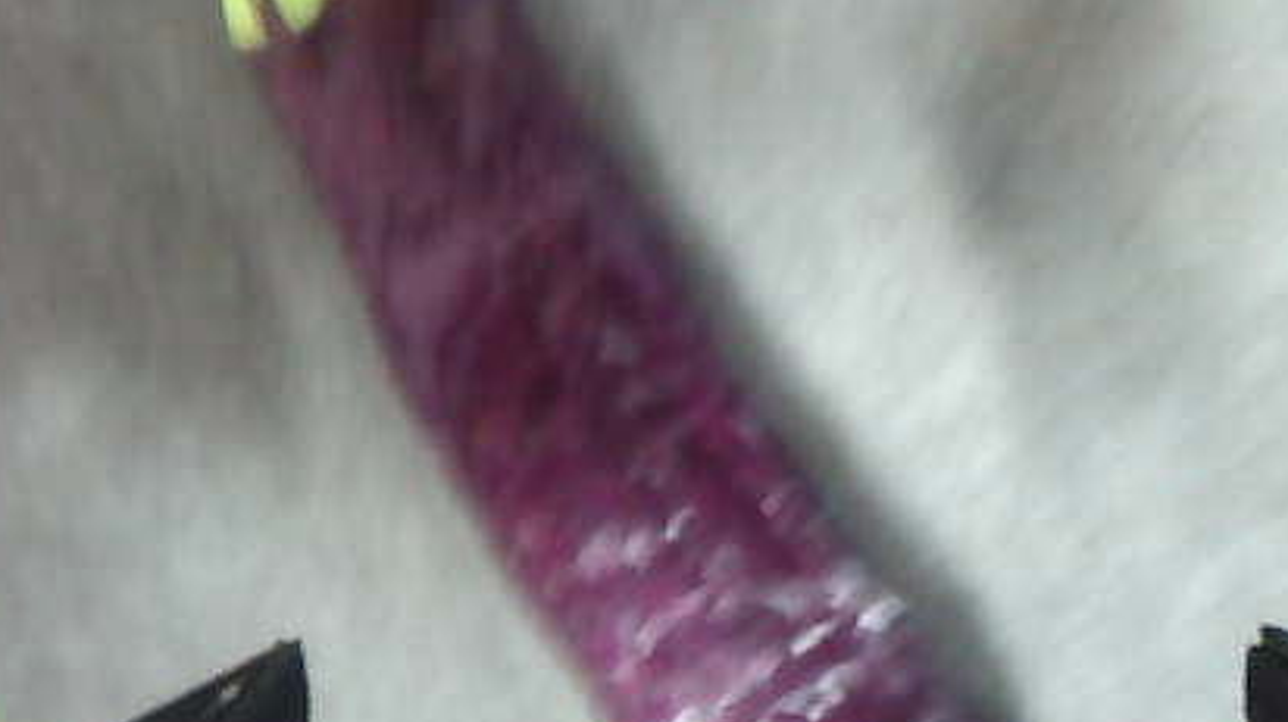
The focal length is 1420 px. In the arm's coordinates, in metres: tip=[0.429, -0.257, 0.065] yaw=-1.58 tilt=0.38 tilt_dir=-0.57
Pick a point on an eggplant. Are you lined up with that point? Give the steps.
Eggplant: at (692, 586)
Going straight down, the gripper lands at: (744, 642)
Offset right in the picture ≈ -0.005 m
Offset up in the picture ≈ 0.006 m
Picture right, in the arm's axes = (cos(yaw), sin(yaw)) = (cos(-1.58), sin(-1.58)) = (-0.009, -1.000)
Picture up, in the arm's axes = (-sin(yaw), cos(yaw)) = (1.000, -0.009)
Move = offset right * picture right + offset up * picture up = -0.005 * (-0.009, -1.000) + 0.006 * (1.000, -0.009) = (0.006, 0.005) m
Goal = tip + move = (0.429, -0.257) + (0.006, 0.005) = (0.435, -0.252) m
Length of the move = sqrt(0.006^2 + 0.005^2) = 0.008 m
Lined up (within 0.02 m)? 0.008 < 0.02, so yes
